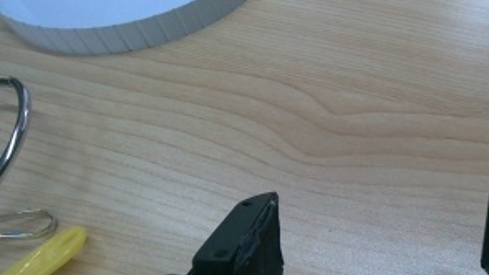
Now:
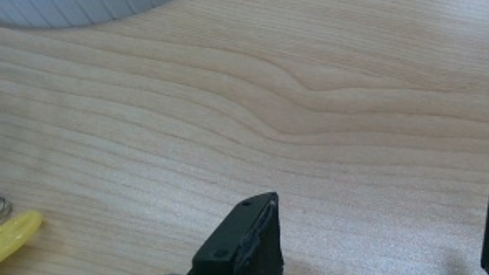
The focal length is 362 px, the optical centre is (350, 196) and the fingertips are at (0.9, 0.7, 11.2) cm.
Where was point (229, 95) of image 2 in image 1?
[258, 118]
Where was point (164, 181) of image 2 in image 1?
[198, 200]
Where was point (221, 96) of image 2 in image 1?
[250, 120]
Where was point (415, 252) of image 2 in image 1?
[435, 270]
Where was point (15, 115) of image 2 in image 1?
[60, 136]
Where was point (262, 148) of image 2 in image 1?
[289, 169]
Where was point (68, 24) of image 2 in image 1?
[107, 51]
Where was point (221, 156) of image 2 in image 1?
[250, 176]
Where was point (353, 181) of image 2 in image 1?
[376, 202]
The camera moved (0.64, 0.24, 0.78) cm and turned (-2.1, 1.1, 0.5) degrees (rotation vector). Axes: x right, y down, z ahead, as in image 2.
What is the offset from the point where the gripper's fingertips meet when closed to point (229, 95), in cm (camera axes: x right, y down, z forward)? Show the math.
Match in image 1: (258, 118)
Lens distortion: small
Corrected for the turn = (258, 118) rotated by (2.1, -1.1, -0.5) degrees = (249, 104)
Parallax in x = 249 - 229 = 20 px
Pixels from centre = 249 - 350 = -101 px
Depth = (focal length × move right - pixels from centre × move ahead) / parallax = (362 × 0.64 - (-101) × 0.78) / 20 = (231.68 - (-78.78)) / 20 = 310.46 / 20 = 15.5 cm
Right of the camera = (x - centre x) × depth / focal length = (229 - 350) × 15.5 / 362 = -5.2 cm
Down from the camera = (y - centre y) × depth / focal length = (95 - 196) × 15.5 / 362 = -4.3 cm
From the fingertips = (right, down, depth) - fingertips = (-5.2, -4.3, 15.5) - (0.9, 0.7, 11.2) = (-6.1, -5.0, 4.3) cm
Between the fingers? no
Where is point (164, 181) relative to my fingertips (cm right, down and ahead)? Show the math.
Match in image 1: (198, 200)
Lens distortion: small
Corrected for the turn = (198, 200) rotated by (2.1, -1.1, -0.5) degrees = (190, 188)
Parallax in x = 190 - 164 = 26 px
Pixels from centre = 190 - 350 = -160 px
Depth = (focal length × move right - pixels from centre × move ahead) / parallax = (362 × 0.64 - (-160) × 0.78) / 26 = (231.68 - (-124.8)) / 26 = 356.48 / 26 = 13.7 cm
Right of the camera = (x - centre x) × depth / focal length = (164 - 350) × 13.7 / 362 = -7.0 cm
Down from the camera = (y - centre y) × depth / focal length = (181 - 196) × 13.7 / 362 = -0.6 cm
From the fingertips = (right, down, depth) - fingertips = (-7.0, -0.6, 13.7) - (0.9, 0.7, 11.2) = (-7.9, -1.3, 2.5) cm
Between the fingers? no
